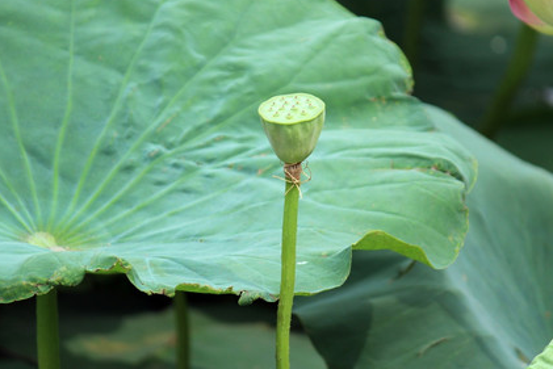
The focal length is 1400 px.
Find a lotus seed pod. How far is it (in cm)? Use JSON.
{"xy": [292, 125], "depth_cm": 107.6}
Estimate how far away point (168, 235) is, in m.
1.36
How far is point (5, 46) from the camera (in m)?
1.49
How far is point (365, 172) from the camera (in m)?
1.42
